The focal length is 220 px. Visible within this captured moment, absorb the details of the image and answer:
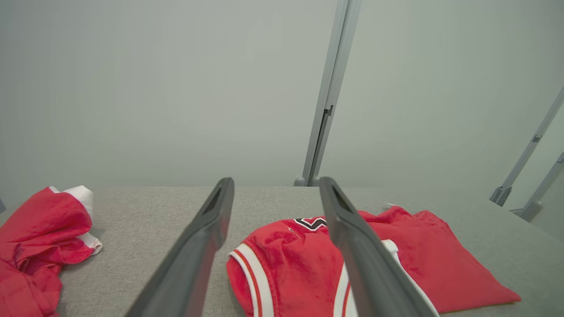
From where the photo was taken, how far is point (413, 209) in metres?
0.44

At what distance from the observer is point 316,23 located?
22.27 inches

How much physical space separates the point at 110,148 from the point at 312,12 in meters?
0.66

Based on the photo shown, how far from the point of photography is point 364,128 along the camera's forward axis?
747 mm

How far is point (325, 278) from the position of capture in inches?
8.52

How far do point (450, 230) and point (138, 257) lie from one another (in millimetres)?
477

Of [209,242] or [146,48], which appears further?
[146,48]

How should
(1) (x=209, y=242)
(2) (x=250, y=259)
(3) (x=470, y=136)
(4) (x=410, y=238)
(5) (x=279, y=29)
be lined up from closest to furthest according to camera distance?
(1) (x=209, y=242) → (2) (x=250, y=259) → (4) (x=410, y=238) → (5) (x=279, y=29) → (3) (x=470, y=136)

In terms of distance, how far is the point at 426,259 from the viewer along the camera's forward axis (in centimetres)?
29.5

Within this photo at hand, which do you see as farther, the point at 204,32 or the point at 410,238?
the point at 204,32

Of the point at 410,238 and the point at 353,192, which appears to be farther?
the point at 353,192

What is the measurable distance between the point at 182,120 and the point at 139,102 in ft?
0.38

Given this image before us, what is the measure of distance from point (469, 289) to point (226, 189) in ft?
1.12

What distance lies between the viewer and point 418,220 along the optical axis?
1.211ft

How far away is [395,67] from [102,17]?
791 mm

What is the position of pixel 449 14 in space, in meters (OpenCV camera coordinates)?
(0.501, -0.466, 0.618)

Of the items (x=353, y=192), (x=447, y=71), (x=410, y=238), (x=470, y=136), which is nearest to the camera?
(x=410, y=238)

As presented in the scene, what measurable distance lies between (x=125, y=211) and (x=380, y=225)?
0.39m

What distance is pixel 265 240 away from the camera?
227mm

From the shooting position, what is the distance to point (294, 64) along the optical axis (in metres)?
0.60

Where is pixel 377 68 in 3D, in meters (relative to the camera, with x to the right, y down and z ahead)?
(0.293, -0.310, 0.661)

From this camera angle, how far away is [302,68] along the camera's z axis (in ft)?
2.01

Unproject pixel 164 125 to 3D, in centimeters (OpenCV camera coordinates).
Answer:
(-33.2, -12.2, 59.8)
